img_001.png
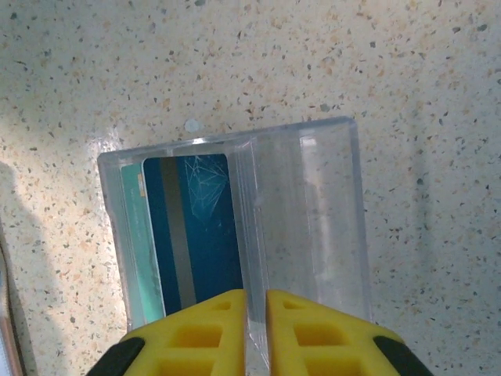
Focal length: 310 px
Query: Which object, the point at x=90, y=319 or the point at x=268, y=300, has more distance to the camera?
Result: The point at x=90, y=319
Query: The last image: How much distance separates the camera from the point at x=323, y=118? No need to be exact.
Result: Approximately 160 mm
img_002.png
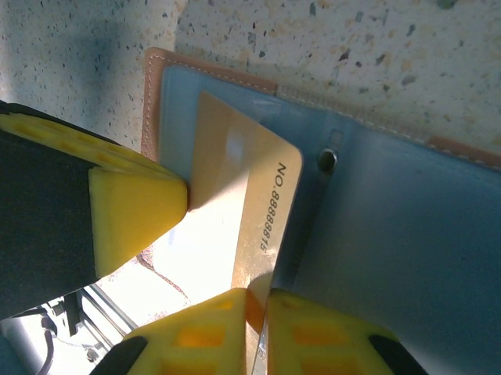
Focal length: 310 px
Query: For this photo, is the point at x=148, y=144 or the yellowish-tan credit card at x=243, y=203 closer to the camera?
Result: The yellowish-tan credit card at x=243, y=203
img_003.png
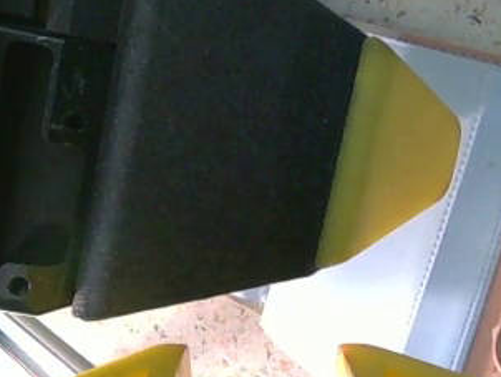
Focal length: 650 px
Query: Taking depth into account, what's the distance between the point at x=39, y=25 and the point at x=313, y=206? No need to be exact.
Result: Approximately 49 mm
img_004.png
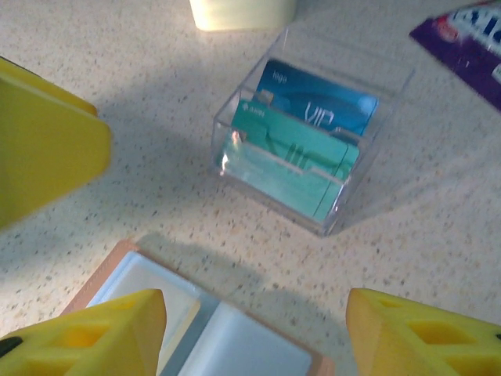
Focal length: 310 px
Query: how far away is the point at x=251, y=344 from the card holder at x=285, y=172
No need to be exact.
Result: Approximately 109 mm
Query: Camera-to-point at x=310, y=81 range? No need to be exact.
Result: Approximately 217 mm
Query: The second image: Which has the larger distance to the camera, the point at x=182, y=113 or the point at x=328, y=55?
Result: The point at x=182, y=113
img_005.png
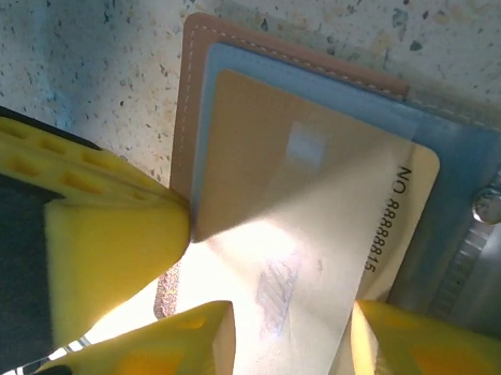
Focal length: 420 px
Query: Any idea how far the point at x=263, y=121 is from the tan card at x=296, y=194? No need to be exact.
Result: Approximately 20 mm
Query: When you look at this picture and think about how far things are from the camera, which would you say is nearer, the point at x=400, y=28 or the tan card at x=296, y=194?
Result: The point at x=400, y=28
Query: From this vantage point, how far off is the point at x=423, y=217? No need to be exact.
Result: Approximately 81 mm
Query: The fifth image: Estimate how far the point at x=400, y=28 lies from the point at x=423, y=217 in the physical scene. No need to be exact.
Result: Approximately 37 mm
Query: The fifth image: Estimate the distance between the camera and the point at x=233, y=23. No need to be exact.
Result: Approximately 104 mm
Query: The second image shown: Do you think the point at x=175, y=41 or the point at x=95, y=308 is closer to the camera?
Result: The point at x=175, y=41
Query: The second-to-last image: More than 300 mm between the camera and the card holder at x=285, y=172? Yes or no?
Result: No
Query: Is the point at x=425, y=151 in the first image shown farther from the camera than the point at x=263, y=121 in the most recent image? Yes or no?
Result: Yes
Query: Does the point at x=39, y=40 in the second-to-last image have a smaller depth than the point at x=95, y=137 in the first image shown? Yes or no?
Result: No
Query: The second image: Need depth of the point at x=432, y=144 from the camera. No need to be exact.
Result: Approximately 70 mm
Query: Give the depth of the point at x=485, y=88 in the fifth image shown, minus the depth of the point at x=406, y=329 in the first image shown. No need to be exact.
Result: -97 mm
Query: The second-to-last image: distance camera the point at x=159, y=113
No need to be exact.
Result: Approximately 287 mm
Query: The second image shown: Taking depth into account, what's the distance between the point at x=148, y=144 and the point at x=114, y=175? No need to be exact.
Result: Approximately 56 mm
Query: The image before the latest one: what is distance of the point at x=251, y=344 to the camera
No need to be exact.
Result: Approximately 172 mm
